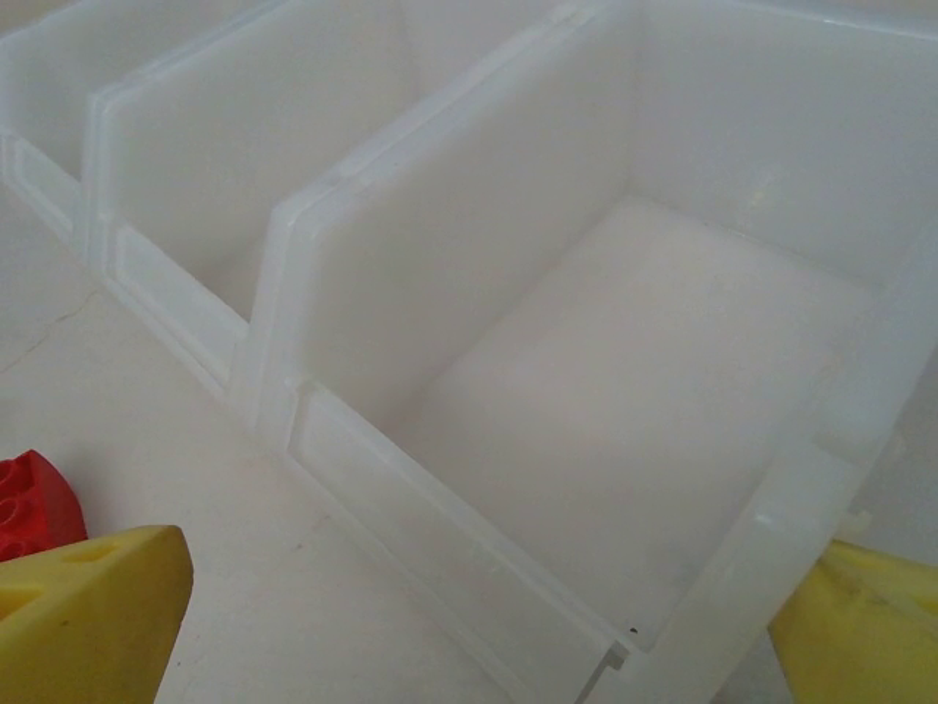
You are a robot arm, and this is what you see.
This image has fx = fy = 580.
**Estimate how much forward motion is left before the fingertips draw level with the red lego.
(A) 407 mm (B) 59 mm (C) 214 mm (D) 113 mm**
B

**Side offset from my fingertips to the red lego?
(A) left: 128 mm (B) right: 128 mm**
A

